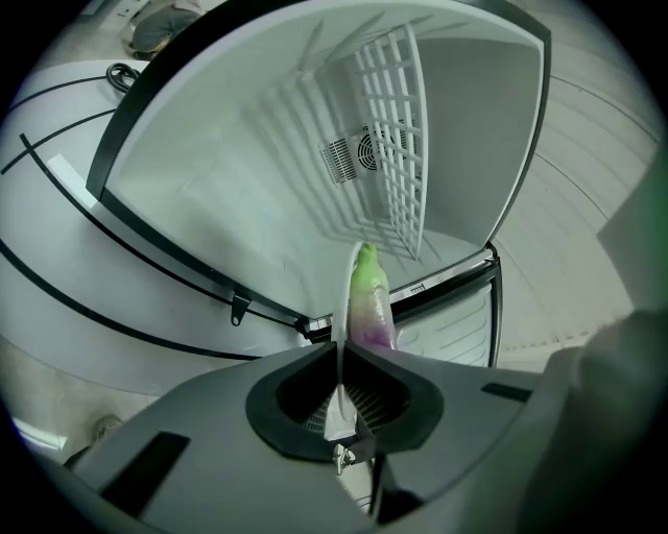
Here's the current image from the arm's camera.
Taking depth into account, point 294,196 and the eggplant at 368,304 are 0.299 m apart.
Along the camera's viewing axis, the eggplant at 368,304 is 0.111 m out.
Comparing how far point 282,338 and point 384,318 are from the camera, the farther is point 282,338.
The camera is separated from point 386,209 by 0.402 m.
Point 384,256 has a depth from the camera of 0.354 m.
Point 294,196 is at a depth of 0.321 m.
